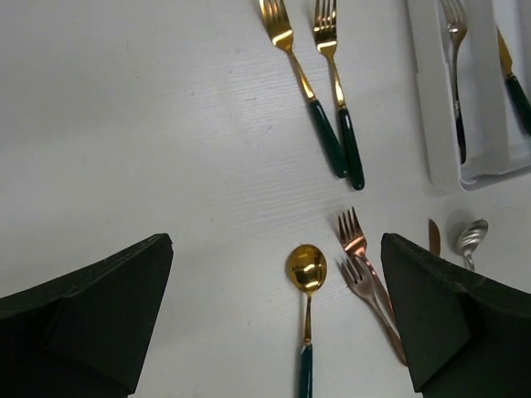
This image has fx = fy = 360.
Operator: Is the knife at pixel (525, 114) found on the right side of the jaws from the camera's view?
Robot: Yes
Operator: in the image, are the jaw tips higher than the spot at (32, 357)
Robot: Yes.
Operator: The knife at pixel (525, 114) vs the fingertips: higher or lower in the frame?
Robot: In the frame, the knife at pixel (525, 114) appears higher than the fingertips.
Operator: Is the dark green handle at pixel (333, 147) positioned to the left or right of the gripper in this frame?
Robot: Right!
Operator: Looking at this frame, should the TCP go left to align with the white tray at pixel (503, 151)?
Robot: No
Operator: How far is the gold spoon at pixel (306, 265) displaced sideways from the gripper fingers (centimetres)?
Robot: About 2.5 centimetres to the right.
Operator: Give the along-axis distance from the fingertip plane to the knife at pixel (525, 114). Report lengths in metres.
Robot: About 0.266 metres along the axis.
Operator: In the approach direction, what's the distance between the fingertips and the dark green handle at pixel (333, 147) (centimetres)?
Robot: The dark green handle at pixel (333, 147) is 18.0 centimetres ahead.
